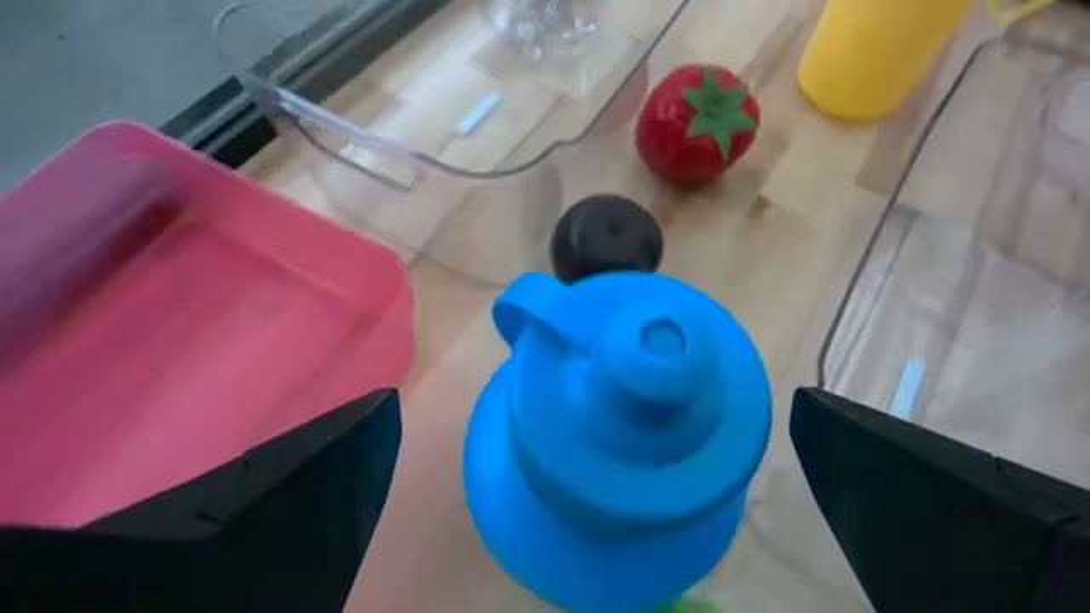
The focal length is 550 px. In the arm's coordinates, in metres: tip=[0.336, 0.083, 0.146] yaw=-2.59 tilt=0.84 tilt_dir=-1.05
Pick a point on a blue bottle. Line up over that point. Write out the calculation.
Blue bottle: pixel (622, 419)
Where the gripper would land: (600, 407)
Error right in the picture ≈ 0.000 m
Error up in the picture ≈ -0.009 m
Picture right, in the arm's axes = (cos(yaw), sin(yaw)) = (cos(-2.59), sin(-2.59)) = (-0.852, -0.524)
Picture up, in the arm's axes = (-sin(yaw), cos(yaw)) = (0.524, -0.852)
Move = error right × picture right + error up × picture up = 0.000 × (-0.852, -0.524) + (-0.009) × (0.524, -0.852) = (-0.005, 0.008) m
Target = tip + move = (0.336, 0.083) + (-0.005, 0.008) = (0.331, 0.091) m
Distance to move = √((-0.005)² + 0.008²) = 0.009 m
Lined up to begin with (within 0.02 m)? 0.009 < 0.02, so yes
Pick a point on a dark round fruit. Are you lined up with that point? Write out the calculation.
Dark round fruit: pixel (607, 235)
Where the gripper would land: (600, 407)
Error right in the picture ≈ 0.020 m
Error up in the picture ≈ 0.122 m
Picture right, in the arm's axes = (cos(yaw), sin(yaw)) = (cos(-2.59), sin(-2.59)) = (-0.852, -0.524)
Picture up, in the arm's axes = (-sin(yaw), cos(yaw)) = (0.524, -0.852)
Move = error right × picture right + error up × picture up = 0.020 × (-0.852, -0.524) + 0.122 × (0.524, -0.852) = (0.047, -0.114) m
Target = tip + move = (0.336, 0.083) + (0.047, -0.114) = (0.383, -0.031) m
Distance to move = √(0.047² + (-0.114)²) = 0.123 m
Lined up (within 0.02 m)? 0.123 ≥ 0.02, so no
